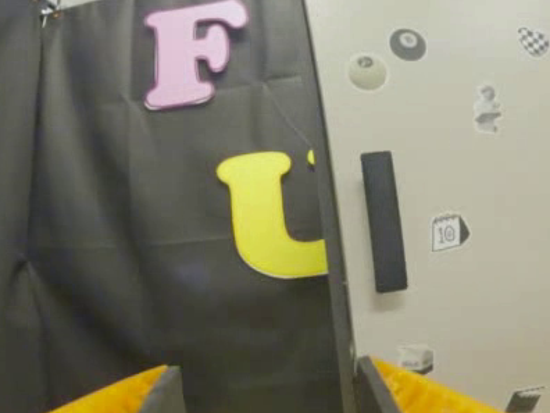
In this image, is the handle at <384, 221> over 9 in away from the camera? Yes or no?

No

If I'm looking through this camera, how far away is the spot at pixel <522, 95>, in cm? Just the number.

10.9

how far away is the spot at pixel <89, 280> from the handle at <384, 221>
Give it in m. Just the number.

0.160

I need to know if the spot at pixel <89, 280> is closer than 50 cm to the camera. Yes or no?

Yes

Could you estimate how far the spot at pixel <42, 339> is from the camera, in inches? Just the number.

7.9

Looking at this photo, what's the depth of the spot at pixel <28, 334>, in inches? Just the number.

7.6

